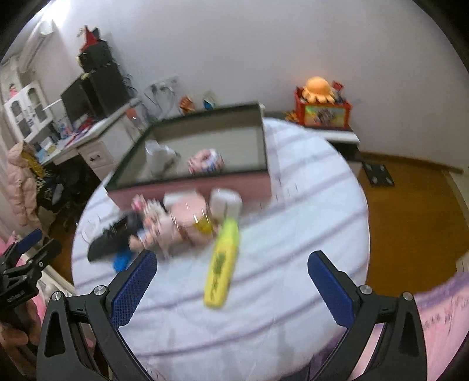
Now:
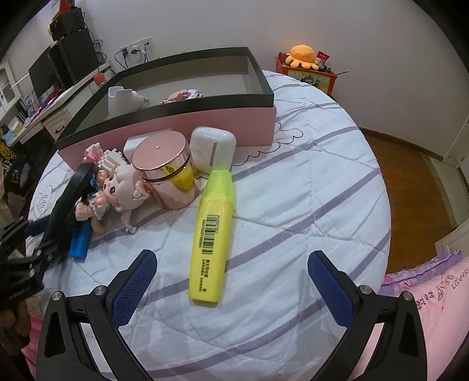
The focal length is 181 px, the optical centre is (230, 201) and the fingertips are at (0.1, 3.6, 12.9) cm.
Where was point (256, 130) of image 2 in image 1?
[257, 191]
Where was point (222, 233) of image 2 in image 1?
[228, 263]
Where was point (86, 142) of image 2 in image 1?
[131, 191]
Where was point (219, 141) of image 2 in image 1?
[230, 201]
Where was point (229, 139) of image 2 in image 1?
[236, 200]
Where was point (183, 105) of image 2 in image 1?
[204, 175]
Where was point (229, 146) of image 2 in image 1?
[237, 204]
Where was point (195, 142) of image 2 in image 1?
[213, 200]
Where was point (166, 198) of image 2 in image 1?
[193, 239]
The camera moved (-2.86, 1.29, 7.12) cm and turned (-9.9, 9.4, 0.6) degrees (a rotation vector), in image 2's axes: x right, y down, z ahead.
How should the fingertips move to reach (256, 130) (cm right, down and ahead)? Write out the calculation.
In image 1: (257, 191)
Lens distortion: too large to triangulate
Depth ≈ 16.6 cm
Right of the camera ≈ 2.5 cm
Down from the camera ≈ -6.9 cm
From the fingertips = (right, down, depth) - fingertips = (2.5, -6.9, 16.6) - (0.1, 3.6, 12.9) = (2.4, -10.5, 3.7) cm
Between the fingers? no
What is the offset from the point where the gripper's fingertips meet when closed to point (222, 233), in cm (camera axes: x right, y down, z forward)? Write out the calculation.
In image 1: (228, 263)
Lens distortion: small
Corrected for the turn = (228, 263) rotated by (9.9, -9.4, -0.6) degrees = (199, 230)
Shift in x = 199 - 222 = -23 px
Pixels from centre = 199 - 230 = -31 px
Depth = (focal length · move right - pixels from centre · move ahead) / shift = (181 · (-2.86) - (-31) · 7.12) / (-23) = (-517.66 - (-220.72)) / (-23) = -296.94 / (-23) = 12.9 cm
Right of the camera = (x - centre x) · depth / focal length = (222 - 230) · 12.9 / 181 = -0.6 cm
Down from the camera = (y - centre y) · depth / focal length = (233 - 201) · 12.9 / 181 = 2.3 cm
From the fingertips = (right, down, depth) - fingertips = (-0.6, 2.3, 12.9) - (0.1, 3.6, 12.9) = (-0.7, -1.3, 0.0) cm
Between the fingers? maybe
